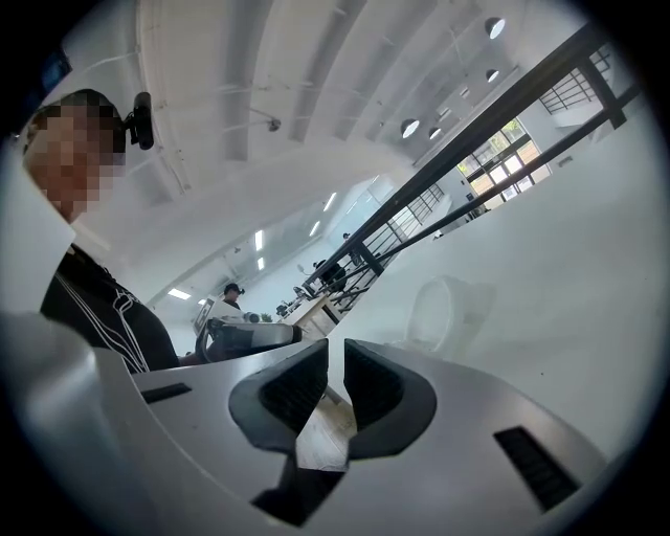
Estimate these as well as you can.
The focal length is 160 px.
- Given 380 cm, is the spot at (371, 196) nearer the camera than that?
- No
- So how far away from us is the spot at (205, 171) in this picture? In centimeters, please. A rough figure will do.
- 228 cm
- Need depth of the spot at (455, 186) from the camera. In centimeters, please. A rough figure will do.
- 590 cm
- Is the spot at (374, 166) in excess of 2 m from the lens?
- Yes
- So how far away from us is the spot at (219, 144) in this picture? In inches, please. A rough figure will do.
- 83 in
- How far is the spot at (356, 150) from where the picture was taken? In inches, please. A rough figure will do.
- 178 in
